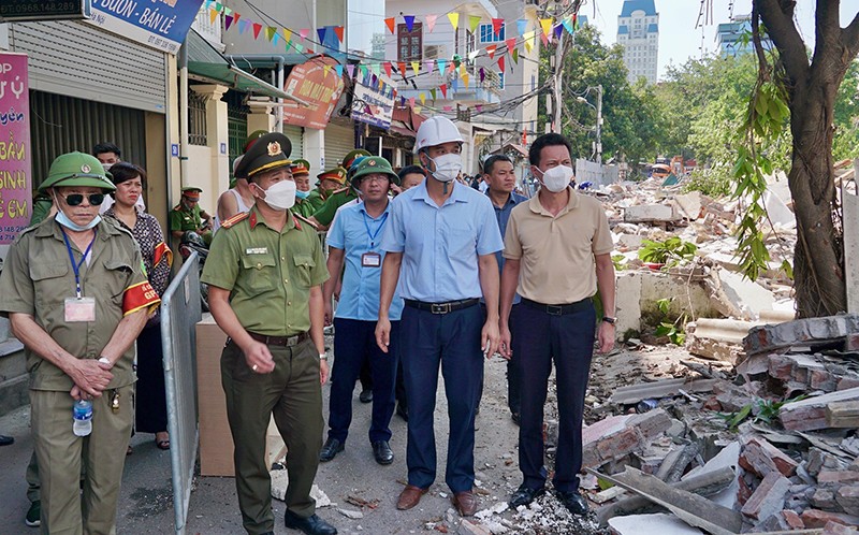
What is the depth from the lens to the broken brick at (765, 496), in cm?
360.7
